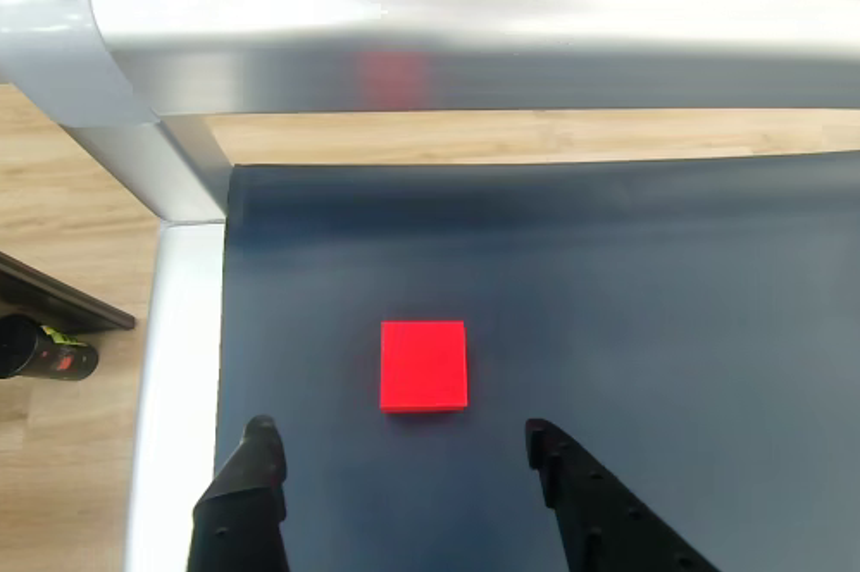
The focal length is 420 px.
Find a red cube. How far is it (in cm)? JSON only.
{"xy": [423, 360], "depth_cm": 14.9}
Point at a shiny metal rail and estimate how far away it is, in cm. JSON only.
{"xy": [162, 42], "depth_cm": 10.8}
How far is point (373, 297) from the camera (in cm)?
18.4
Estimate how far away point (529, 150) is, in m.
1.14
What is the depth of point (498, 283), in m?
0.19
